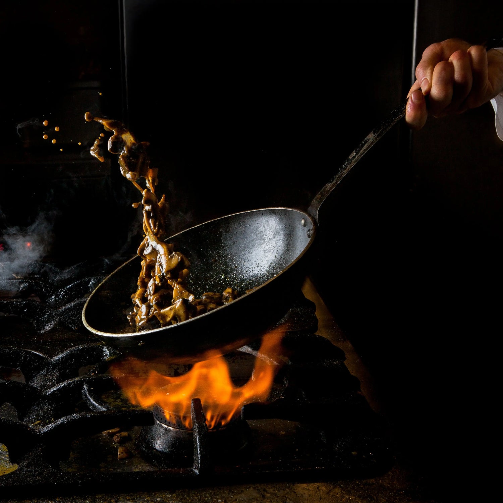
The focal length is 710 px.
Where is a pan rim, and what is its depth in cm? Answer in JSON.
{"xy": [218, 309], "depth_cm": 66.8}
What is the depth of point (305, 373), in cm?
77.6
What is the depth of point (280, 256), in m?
0.867
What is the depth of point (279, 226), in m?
0.879
